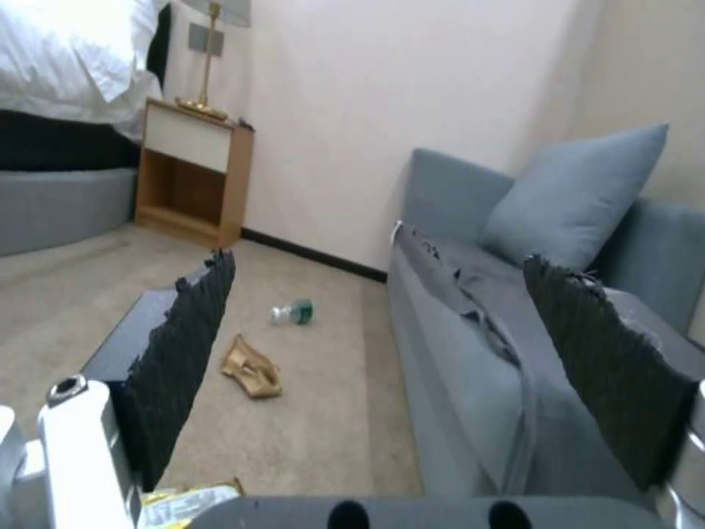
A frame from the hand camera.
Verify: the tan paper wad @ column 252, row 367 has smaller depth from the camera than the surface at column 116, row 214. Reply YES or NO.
YES

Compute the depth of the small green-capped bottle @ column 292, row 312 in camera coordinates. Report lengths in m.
Roughly 1.217 m from the viewpoint.

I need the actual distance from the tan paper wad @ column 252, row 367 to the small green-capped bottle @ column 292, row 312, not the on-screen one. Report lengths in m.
Looks like 0.364 m.

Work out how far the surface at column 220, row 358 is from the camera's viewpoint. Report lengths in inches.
Roughly 36.3 in.

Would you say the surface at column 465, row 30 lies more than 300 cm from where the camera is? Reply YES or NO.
NO

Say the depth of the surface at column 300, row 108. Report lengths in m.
The depth is 1.876 m.

